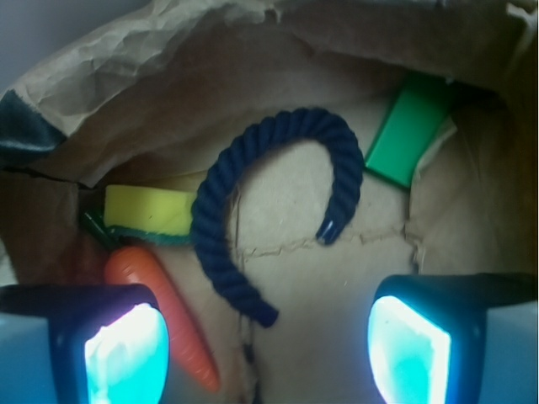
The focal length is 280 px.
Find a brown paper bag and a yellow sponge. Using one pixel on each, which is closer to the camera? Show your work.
Brown paper bag: pixel (168, 51), depth: about 9.1 cm
Yellow sponge: pixel (147, 211), depth: about 14.6 cm
Comparison: 9.1 < 14.6
Answer: brown paper bag
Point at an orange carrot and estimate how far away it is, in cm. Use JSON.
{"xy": [182, 330], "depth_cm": 15.3}
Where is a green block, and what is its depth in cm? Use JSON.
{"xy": [408, 131], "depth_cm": 15.5}
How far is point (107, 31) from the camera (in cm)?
8.2
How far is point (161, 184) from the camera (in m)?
0.175
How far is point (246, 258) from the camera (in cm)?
17.1
